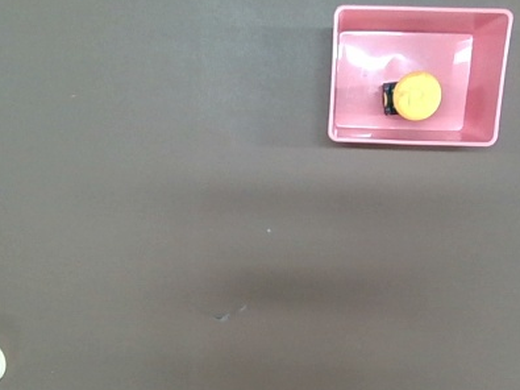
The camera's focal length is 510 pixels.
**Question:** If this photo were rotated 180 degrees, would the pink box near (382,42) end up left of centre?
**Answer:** yes

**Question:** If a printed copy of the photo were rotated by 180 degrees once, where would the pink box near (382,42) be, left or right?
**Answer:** left

